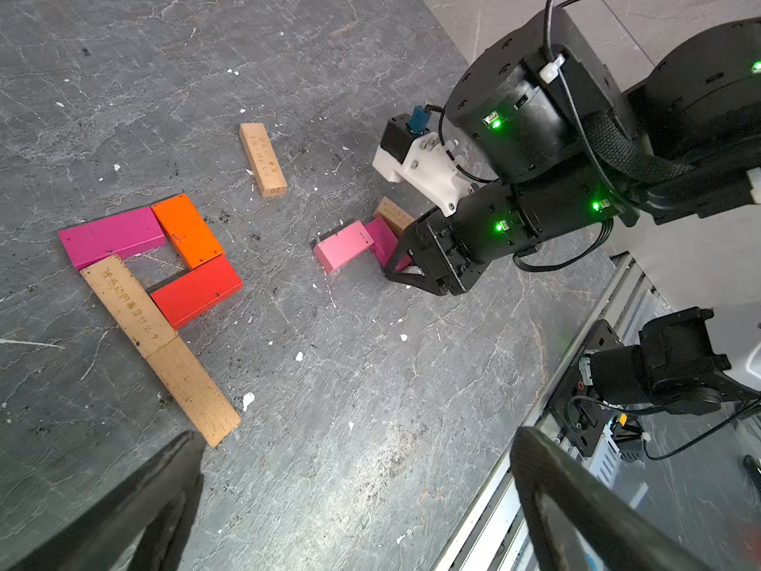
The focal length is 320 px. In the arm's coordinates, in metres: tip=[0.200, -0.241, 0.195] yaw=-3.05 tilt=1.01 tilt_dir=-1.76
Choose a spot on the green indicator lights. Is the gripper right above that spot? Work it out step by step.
Green indicator lights: at (496, 123)
Going straight down, the gripper lands at: (262, 452)
Gap right in the picture ≈ 0.080 m
Gap up in the picture ≈ 0.157 m
Picture right, in the arm's axes = (cos(yaw), sin(yaw)) = (cos(-3.05), sin(-3.05)) = (-0.996, -0.091)
Picture up, in the arm's axes = (-sin(yaw), cos(yaw)) = (0.091, -0.996)
Move = gap right × picture right + gap up × picture up = 0.080 × (-0.996, -0.091) + 0.157 × (0.091, -0.996) = (-0.065, -0.164) m
Target = tip + move = (0.200, -0.241) + (-0.065, -0.164) = (0.135, -0.405) m
Distance to move = √((-0.065)² + (-0.164)²) = 0.176 m
Lined up (within 0.02 m)? 0.176 ≥ 0.02, so no
